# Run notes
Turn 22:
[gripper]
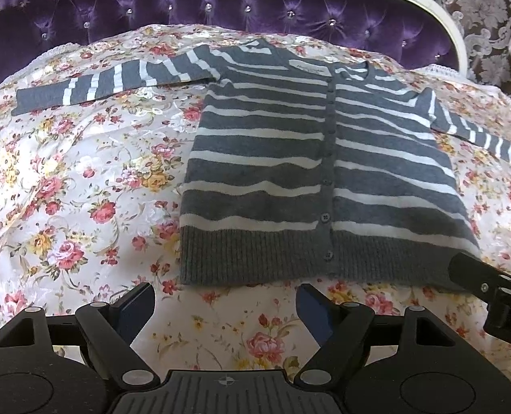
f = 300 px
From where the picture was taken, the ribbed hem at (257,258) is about 21.6 centimetres away.
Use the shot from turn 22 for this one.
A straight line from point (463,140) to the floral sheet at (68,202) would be 53.7 centimetres long.
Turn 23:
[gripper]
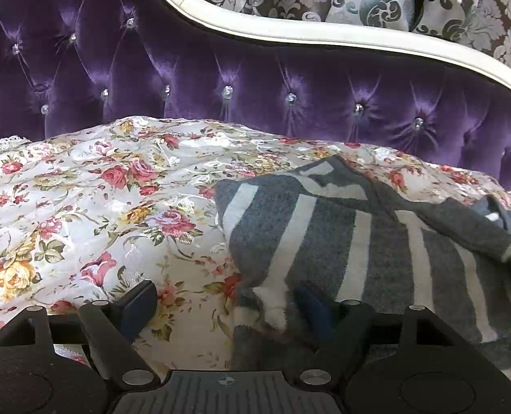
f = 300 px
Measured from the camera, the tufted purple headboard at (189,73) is 37.9 centimetres away.
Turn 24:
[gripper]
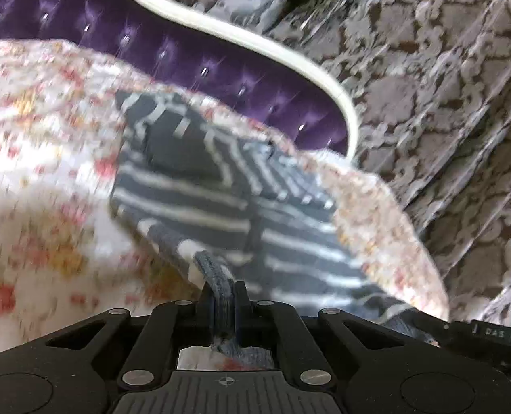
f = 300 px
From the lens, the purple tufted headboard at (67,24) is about 41.7 centimetres away.
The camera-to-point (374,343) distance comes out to 7.9 centimetres.
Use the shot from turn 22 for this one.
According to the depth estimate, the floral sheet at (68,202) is 23.2 centimetres from the camera.
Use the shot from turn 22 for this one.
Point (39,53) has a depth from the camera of 47.0 centimetres.
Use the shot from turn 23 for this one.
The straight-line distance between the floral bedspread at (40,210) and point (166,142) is 14.3 centimetres.
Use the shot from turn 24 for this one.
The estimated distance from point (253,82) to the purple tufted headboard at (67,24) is 41.3 centimetres.
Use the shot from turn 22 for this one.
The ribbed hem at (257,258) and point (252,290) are 2.4 centimetres apart.
